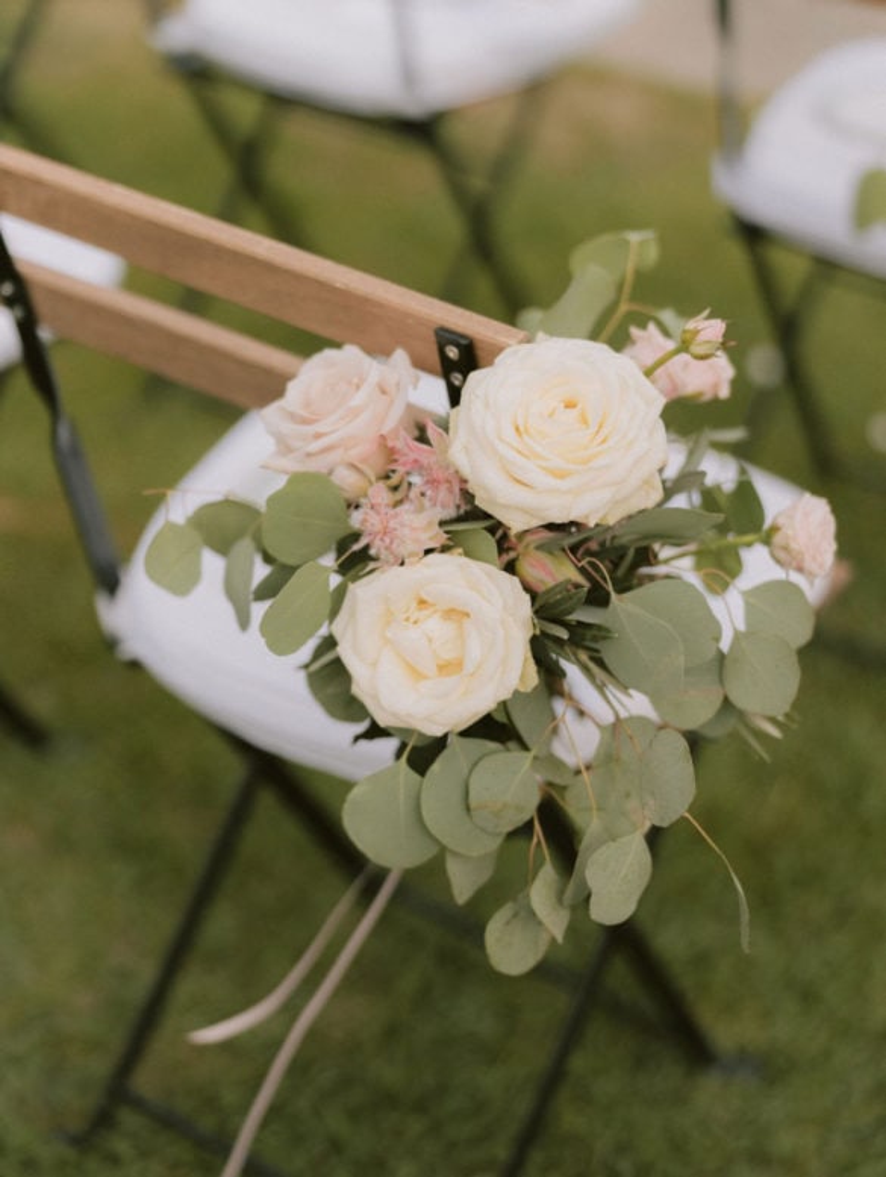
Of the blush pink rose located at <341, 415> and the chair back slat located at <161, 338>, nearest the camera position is the blush pink rose.
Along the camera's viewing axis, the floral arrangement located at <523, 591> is 36.4 inches out.
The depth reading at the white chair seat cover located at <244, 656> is 45.5 inches.
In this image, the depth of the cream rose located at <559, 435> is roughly 35.3 inches.
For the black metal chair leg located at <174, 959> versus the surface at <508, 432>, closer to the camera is the surface at <508, 432>.
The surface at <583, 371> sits 35.8 inches from the camera.
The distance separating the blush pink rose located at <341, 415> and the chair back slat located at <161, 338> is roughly 9.7 inches.
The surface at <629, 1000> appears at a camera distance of 55.6 inches.
